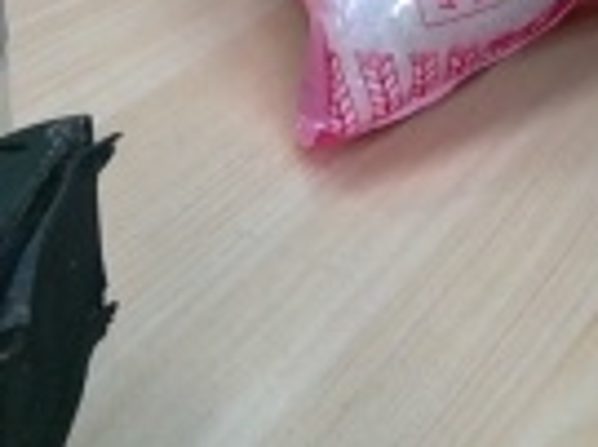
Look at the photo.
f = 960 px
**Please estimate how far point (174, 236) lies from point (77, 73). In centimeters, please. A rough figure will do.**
6 cm

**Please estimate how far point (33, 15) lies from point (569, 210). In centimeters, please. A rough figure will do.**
15 cm

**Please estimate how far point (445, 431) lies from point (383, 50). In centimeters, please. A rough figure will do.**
9 cm

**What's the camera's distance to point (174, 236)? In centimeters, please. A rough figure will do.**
21 cm

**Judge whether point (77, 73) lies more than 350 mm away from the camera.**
no

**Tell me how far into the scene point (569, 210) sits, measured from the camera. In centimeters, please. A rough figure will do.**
23 cm

